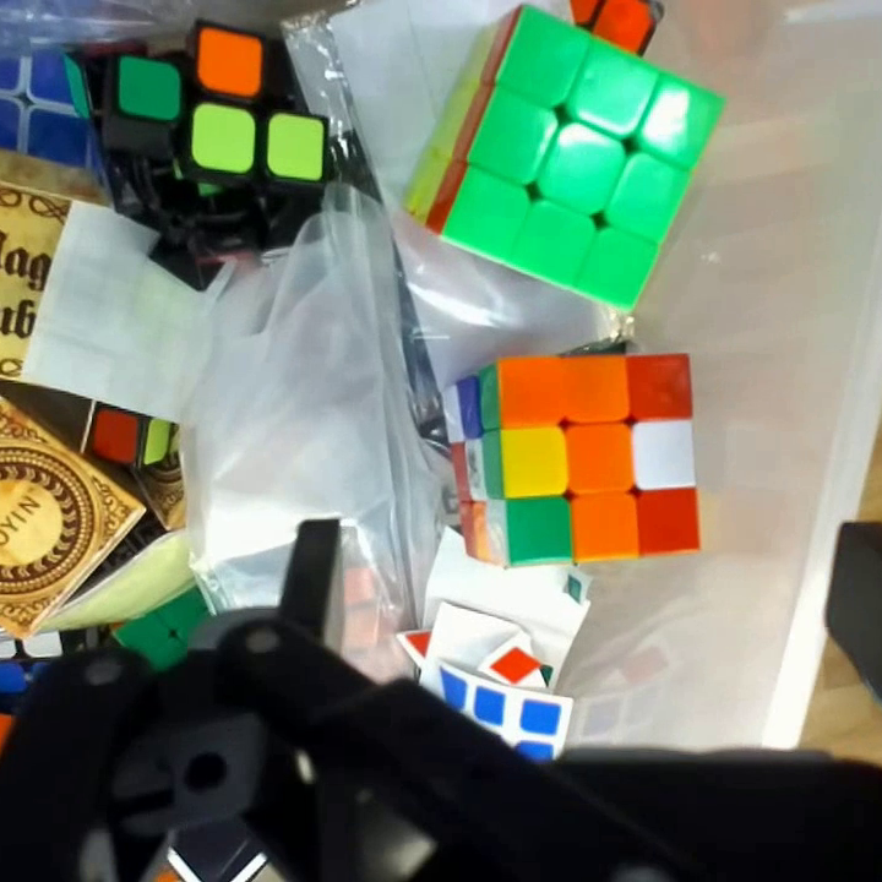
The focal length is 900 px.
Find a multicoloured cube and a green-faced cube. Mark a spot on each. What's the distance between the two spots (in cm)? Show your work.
Multicoloured cube: pixel (572, 132), depth ≈ 21.2 cm
Green-faced cube: pixel (142, 108), depth ≈ 21.7 cm
Offset in the image plane ≈ 10.3 cm
Depth offset = 21.7 − 21.2 = 0.5 cm
Total distance = √(offset in the image plane² + depth offset²) = √(10.3² + 0.5²) = 10.3 cm
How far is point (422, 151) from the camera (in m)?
0.258
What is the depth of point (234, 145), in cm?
22.4
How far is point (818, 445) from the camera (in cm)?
20.9
